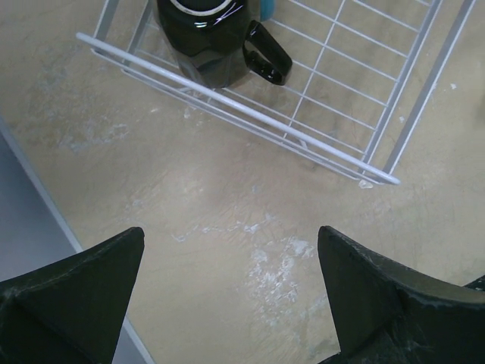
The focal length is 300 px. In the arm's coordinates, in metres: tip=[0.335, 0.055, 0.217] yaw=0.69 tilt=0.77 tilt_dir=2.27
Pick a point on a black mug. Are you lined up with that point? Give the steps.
Black mug: pixel (216, 37)
Spot straight below the gripper: (239, 194)
Offset right in the image ≈ -0.011 m
Offset up in the image ≈ 0.120 m
Image right, in the arm's axes = (cos(yaw), sin(yaw)) = (cos(0.69), sin(0.69)) = (0.771, 0.637)
Image up, in the arm's axes = (-sin(yaw), cos(yaw)) = (-0.637, 0.771)
Move = offset right * image right + offset up * image up = -0.011 * (0.771, 0.637) + 0.120 * (-0.637, 0.771) = (-0.085, 0.086) m
Target = tip + move = (0.335, 0.055) + (-0.085, 0.086) = (0.250, 0.141) m
Length of the move = sqrt((-0.085)^2 + 0.086^2) = 0.121 m
Lined up (within 0.02 m)? 0.121 >= 0.02, so no
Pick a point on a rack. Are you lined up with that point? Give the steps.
Rack: pixel (354, 49)
Spot straight below the gripper: (239, 194)
Offset right in the image ≈ 0.132 m
Offset up in the image ≈ 0.168 m
Image right, in the arm's axes = (cos(yaw), sin(yaw)) = (cos(0.69), sin(0.69)) = (0.771, 0.637)
Image up, in the arm's axes = (-sin(yaw), cos(yaw)) = (-0.637, 0.771)
Move = offset right * image right + offset up * image up = 0.132 * (0.771, 0.637) + 0.168 * (-0.637, 0.771) = (-0.005, 0.214) m
Target = tip + move = (0.335, 0.055) + (-0.005, 0.214) = (0.330, 0.269) m
Length of the move = sqrt((-0.005)^2 + 0.214^2) = 0.214 m
Lined up (within 0.02 m)? 0.214 >= 0.02, so no
